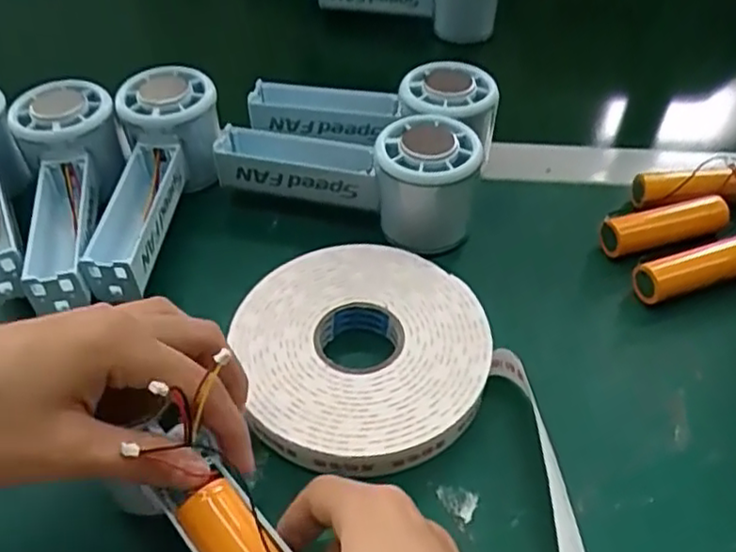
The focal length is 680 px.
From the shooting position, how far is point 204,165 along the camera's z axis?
41.5 cm

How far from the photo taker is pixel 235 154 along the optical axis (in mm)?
393

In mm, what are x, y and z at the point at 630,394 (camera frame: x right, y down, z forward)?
(126, 57, 327)

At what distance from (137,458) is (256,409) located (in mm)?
78

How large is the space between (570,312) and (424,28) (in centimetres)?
34.6

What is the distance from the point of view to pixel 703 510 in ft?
0.937

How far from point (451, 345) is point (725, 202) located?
192 mm

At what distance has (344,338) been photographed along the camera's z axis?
347 millimetres

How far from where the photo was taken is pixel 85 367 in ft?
0.715

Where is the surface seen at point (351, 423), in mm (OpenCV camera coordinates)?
(-7, 64, 296)

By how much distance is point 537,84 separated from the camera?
0.708 meters

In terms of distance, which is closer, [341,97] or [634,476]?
[634,476]

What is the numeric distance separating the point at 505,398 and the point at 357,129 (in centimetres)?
19.3

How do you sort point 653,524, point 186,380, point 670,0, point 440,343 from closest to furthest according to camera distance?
1. point 186,380
2. point 653,524
3. point 440,343
4. point 670,0

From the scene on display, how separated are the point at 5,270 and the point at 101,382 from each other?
0.159 metres

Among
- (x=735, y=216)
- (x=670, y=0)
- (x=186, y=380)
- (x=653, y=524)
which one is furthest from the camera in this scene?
(x=670, y=0)

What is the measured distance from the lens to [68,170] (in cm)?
39.1

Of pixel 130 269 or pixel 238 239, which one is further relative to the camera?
pixel 238 239

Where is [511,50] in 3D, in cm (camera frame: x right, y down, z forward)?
(13.5, -21.2, 63.9)

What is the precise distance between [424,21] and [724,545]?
1.541 ft

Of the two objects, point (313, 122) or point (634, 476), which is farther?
point (313, 122)

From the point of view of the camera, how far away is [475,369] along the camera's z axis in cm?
31.4

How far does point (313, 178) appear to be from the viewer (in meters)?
0.389
